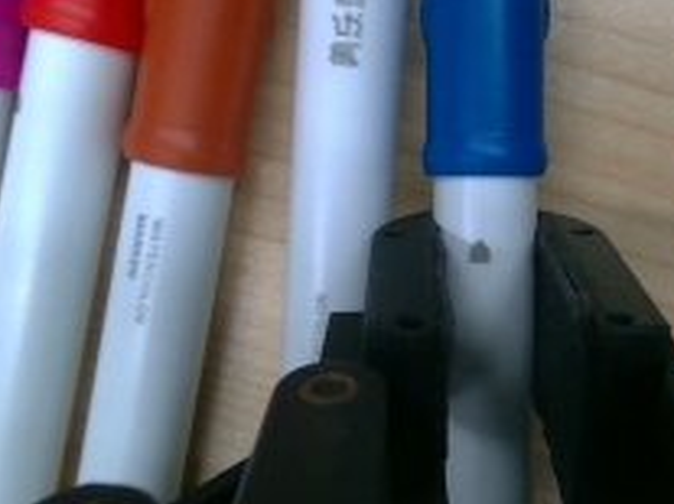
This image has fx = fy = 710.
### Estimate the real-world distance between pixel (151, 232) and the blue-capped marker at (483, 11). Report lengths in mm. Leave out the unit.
55

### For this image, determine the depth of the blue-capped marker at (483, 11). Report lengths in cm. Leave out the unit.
7.5

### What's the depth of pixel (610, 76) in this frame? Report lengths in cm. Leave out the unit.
10.3

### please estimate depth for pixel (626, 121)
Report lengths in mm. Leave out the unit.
103

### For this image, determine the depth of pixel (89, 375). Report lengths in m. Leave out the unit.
0.119

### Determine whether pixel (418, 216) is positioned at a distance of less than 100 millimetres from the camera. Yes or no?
Yes.

